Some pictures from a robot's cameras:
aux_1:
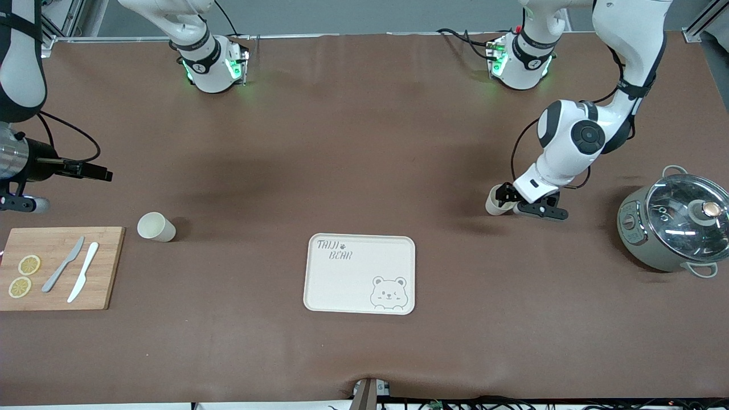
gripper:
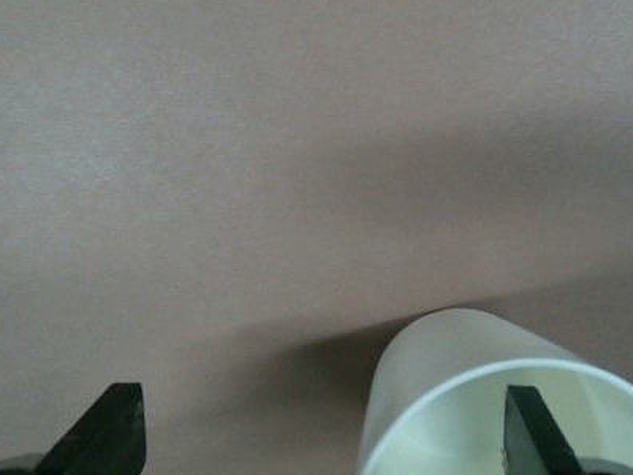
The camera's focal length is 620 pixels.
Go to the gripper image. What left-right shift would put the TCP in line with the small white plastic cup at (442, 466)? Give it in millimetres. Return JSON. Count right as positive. {"right_mm": 38}
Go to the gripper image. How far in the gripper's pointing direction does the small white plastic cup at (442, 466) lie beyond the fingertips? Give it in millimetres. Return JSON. {"answer_mm": 43}
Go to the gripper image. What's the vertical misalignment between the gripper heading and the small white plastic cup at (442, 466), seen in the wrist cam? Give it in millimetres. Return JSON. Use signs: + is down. {"down_mm": 38}
